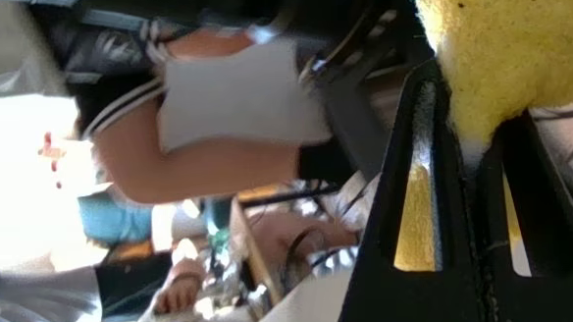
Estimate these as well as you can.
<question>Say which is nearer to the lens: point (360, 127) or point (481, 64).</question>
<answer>Point (481, 64)</answer>
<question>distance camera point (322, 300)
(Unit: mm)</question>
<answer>About 269 millimetres</answer>
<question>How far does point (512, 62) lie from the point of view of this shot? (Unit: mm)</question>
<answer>About 110 millimetres</answer>
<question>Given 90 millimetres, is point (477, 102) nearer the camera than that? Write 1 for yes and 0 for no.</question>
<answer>0</answer>
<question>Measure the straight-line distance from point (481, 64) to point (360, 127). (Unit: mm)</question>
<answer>About 430 millimetres</answer>
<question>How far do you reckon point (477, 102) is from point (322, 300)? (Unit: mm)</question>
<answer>About 171 millimetres</answer>
